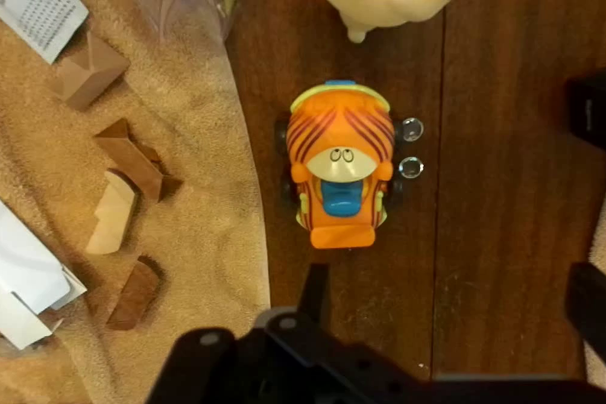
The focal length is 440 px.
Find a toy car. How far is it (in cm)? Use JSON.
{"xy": [336, 137], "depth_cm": 28.8}
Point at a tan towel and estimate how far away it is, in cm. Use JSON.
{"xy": [196, 231], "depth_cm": 38.1}
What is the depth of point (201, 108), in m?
0.32
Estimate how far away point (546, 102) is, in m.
0.36
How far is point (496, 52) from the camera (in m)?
0.34
